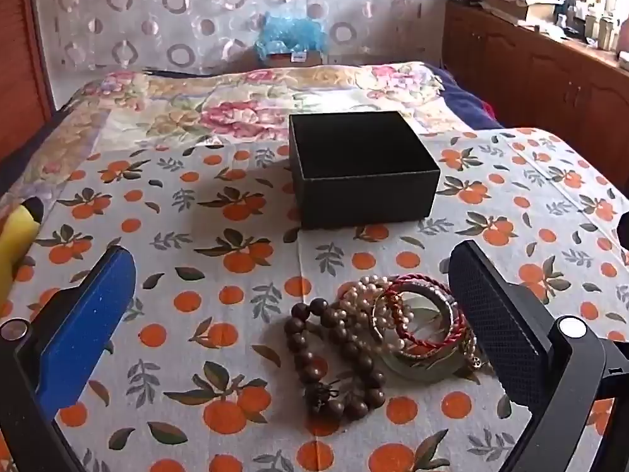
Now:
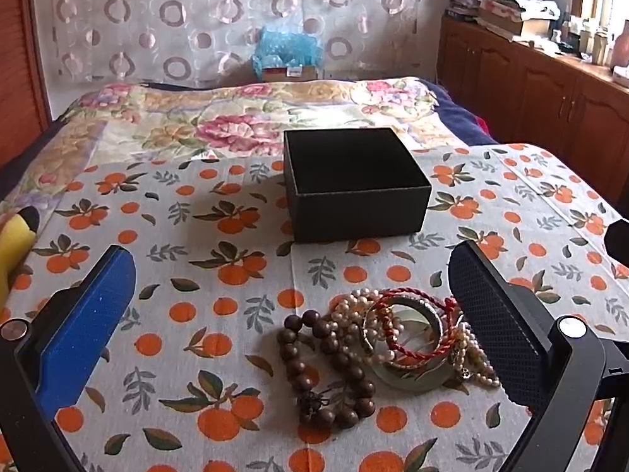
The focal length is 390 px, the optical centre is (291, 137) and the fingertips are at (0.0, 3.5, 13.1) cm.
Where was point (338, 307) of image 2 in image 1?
[346, 295]
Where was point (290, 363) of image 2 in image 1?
[297, 353]
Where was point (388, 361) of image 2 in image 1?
[398, 350]
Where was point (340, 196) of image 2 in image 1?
[348, 178]
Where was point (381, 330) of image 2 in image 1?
[390, 318]
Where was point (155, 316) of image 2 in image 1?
[159, 306]
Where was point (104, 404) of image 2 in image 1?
[108, 398]
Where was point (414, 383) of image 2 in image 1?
[425, 373]
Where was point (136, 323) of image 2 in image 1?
[139, 314]
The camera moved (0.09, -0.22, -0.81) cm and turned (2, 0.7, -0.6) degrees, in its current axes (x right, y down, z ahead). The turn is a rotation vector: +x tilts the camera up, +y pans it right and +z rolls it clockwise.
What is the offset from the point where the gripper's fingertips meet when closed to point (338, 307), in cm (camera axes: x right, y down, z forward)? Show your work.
Match in image 1: (346, 295)
Lens distortion: too large to triangulate
Depth ≈ 26.9 cm
Right of the camera ≈ 3.4 cm
Down from the camera ≈ 12.6 cm
Offset = (right, down, depth) − fingertips = (3.4, 12.6, 26.9) − (0.0, 3.5, 13.1) = (3.4, 9.1, 13.8) cm
Between the fingers? no
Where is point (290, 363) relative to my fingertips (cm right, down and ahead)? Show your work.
Match in image 1: (297, 353)
Lens distortion: too large to triangulate
Depth ≈ 23.3 cm
Right of the camera ≈ -0.1 cm
Down from the camera ≈ 15.4 cm
Offset = (right, down, depth) − fingertips = (-0.1, 15.4, 23.3) − (0.0, 3.5, 13.1) = (-0.1, 11.9, 10.2) cm
Between the fingers? no
